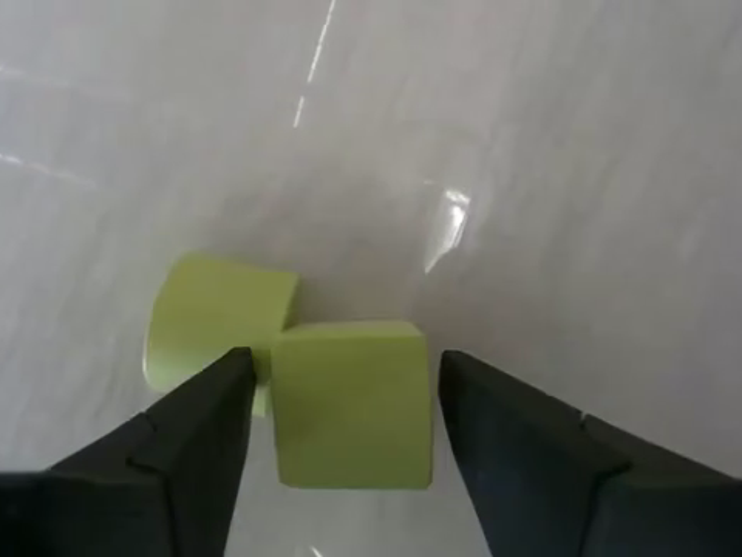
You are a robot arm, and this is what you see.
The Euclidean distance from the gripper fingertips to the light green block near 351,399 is 10 millimeters.
